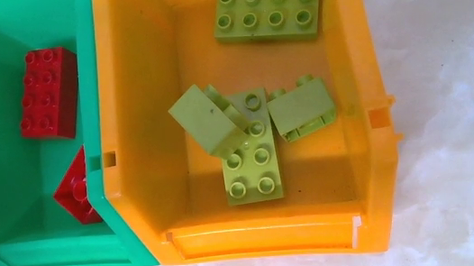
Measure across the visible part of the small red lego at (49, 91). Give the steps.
Real size ≈ 6.2 cm
Endpoints: (48, 137), (51, 49)
Size in pixels = √((51 − 48)² + (137 − 49)²) = 88 px
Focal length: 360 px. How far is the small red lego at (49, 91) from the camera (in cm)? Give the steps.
Distance from the camera = focal length × real size ÷ size in pixels = 360 × 6.2 ÷ 88 = 25.4 cm
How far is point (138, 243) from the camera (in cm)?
18.7
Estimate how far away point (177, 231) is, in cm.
18.3
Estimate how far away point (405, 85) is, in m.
0.200
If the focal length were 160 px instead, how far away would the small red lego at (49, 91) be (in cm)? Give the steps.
Distance from the camera = focal length × real size ÷ size in pixels = 160 × 6.2 ÷ 88 = 11.3 cm
